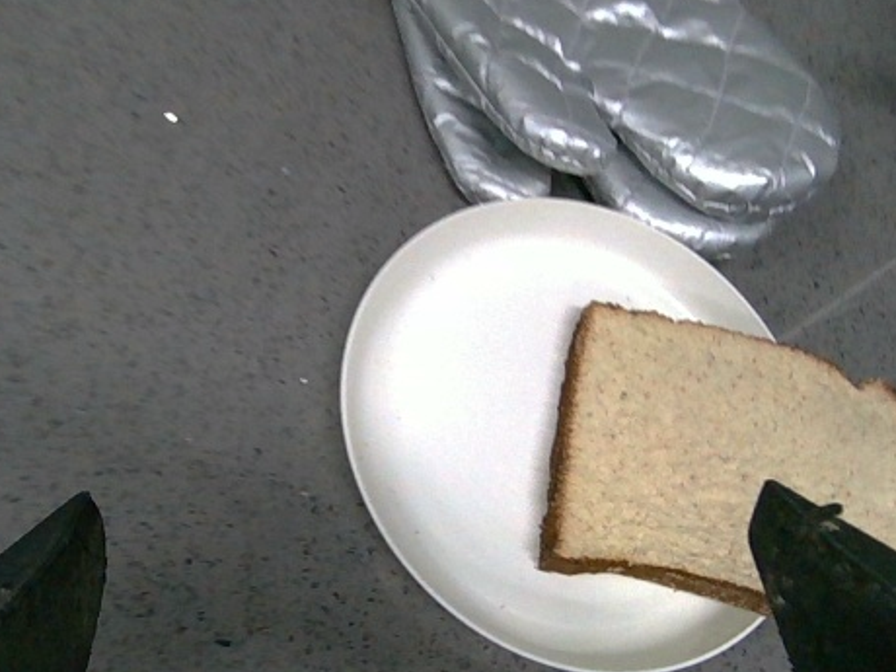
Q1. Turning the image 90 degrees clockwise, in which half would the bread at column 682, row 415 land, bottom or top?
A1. bottom

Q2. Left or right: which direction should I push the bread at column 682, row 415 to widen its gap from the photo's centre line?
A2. right

